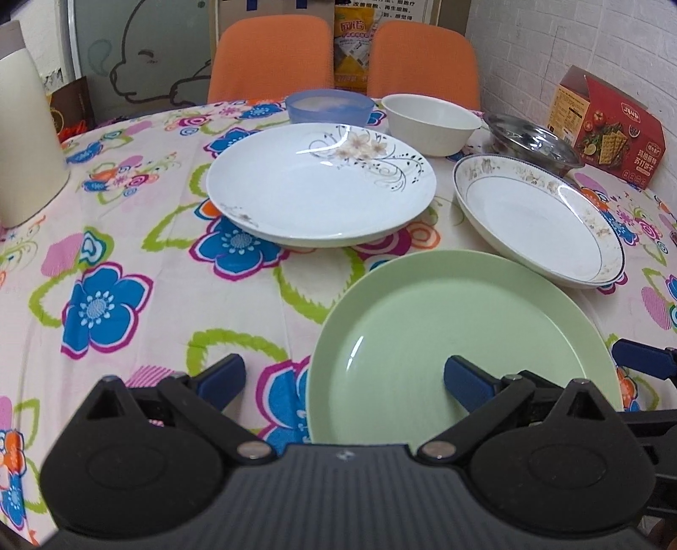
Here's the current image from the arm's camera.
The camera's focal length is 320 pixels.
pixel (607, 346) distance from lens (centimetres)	17
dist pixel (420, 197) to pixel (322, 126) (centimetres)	14
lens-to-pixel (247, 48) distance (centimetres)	68
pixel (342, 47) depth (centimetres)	98
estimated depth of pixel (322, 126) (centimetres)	29
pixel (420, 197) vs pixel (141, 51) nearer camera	pixel (420, 197)
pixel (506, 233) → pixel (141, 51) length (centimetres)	165
